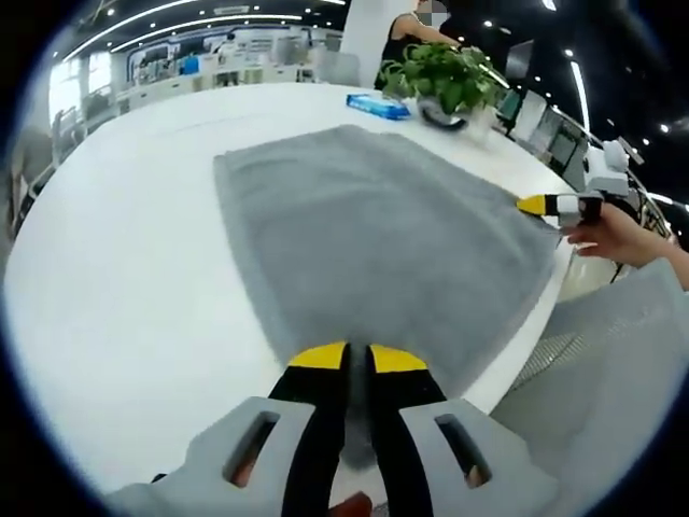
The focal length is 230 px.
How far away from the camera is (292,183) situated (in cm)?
21.4

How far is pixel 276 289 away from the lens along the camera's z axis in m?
0.139

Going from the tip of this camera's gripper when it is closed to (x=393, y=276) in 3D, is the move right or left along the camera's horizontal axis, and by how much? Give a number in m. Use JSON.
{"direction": "right", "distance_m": 0.030}

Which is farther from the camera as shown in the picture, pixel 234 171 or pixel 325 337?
pixel 234 171

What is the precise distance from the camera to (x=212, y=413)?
8.0 cm

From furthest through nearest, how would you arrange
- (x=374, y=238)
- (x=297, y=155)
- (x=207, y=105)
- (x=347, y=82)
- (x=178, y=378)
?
(x=347, y=82)
(x=207, y=105)
(x=297, y=155)
(x=374, y=238)
(x=178, y=378)

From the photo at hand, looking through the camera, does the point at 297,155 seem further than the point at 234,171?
Yes

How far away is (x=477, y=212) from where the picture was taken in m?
0.217

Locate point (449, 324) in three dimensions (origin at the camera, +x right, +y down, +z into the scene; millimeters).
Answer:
(63, 48, 134)

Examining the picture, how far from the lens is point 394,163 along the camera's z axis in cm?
26.1

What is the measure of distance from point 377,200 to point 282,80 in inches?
105.46

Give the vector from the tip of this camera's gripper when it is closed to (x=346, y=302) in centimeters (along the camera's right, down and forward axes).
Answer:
(-0.2, -1.9, 1.4)

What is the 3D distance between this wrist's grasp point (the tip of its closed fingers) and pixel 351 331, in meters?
0.005

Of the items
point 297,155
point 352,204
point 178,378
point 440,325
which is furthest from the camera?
point 297,155

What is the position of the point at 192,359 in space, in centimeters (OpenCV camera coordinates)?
(-9.3, 6.2, 9.6)

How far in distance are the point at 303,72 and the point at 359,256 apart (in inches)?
113.08

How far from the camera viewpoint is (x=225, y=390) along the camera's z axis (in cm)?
9.2

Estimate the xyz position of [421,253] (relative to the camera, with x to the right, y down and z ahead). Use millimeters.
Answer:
(54, 2, 174)

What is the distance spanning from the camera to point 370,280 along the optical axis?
15.2 centimetres

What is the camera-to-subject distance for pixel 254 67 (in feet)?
5.960

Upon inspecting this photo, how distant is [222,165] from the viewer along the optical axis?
231mm

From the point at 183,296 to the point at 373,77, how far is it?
2837mm

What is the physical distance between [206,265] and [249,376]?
86mm

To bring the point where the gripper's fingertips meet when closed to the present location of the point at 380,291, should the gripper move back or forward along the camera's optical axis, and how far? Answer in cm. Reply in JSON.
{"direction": "forward", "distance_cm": 2.2}

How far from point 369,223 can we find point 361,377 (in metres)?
0.121

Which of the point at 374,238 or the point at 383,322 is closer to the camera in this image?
the point at 383,322

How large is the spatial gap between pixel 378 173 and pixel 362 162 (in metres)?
0.030
